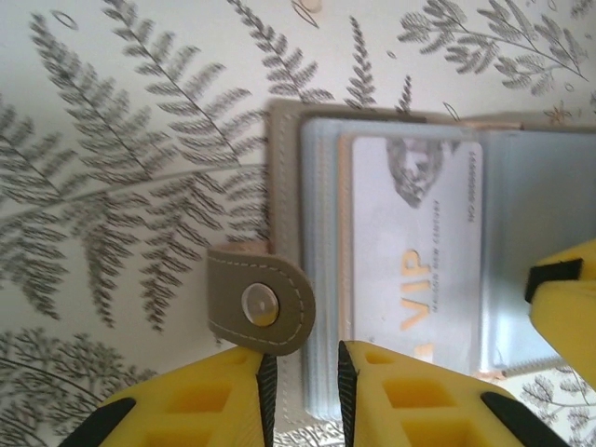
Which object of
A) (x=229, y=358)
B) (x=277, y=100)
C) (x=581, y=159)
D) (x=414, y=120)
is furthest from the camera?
(x=581, y=159)

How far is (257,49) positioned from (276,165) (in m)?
0.034

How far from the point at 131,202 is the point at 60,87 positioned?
32mm

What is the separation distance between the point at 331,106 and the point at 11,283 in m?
0.100

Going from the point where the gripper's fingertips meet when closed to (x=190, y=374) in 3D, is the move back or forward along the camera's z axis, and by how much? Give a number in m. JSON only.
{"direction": "back", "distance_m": 0.022}

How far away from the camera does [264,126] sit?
0.109m

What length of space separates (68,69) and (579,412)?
0.267 meters

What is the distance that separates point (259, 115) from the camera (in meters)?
0.108

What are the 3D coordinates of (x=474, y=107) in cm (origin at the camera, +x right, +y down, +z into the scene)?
(6.9, -4.6, 14.3)

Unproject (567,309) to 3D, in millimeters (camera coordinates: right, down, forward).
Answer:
(79, 25, 106)

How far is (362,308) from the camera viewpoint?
11.4cm

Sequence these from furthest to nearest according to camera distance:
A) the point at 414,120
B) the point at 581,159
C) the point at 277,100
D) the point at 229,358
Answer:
the point at 581,159, the point at 414,120, the point at 277,100, the point at 229,358

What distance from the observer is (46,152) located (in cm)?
8.7

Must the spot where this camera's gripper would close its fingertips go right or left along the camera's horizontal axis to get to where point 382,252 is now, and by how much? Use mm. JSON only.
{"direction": "right", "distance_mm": 24}

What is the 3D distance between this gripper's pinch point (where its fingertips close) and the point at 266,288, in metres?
0.028

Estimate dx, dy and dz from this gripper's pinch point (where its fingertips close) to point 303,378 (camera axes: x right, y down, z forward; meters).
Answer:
(-0.001, 0.017, 0.026)

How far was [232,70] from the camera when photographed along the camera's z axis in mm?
104

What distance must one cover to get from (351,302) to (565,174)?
0.114m

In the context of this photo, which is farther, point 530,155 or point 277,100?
point 530,155

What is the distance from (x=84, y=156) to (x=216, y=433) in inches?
2.91

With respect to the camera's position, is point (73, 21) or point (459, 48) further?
point (459, 48)

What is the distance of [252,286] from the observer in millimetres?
80

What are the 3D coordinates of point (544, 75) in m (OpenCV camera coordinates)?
(0.108, -0.066, 0.159)

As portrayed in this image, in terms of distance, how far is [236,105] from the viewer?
105 mm

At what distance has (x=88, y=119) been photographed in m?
0.090

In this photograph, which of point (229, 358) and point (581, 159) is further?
point (581, 159)

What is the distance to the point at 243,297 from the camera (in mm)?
82
